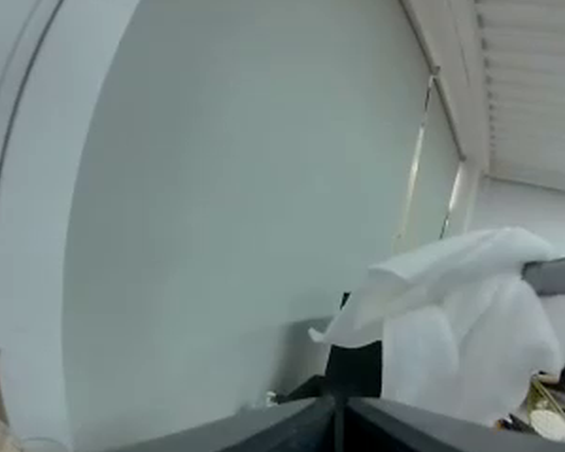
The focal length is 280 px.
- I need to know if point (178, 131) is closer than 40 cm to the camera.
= Nope
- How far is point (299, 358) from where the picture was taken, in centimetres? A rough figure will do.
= 121
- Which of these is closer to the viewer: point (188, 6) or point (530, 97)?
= point (188, 6)
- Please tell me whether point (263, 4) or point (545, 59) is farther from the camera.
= point (545, 59)
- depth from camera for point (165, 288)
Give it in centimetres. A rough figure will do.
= 70
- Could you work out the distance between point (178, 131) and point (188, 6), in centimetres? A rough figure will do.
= 30
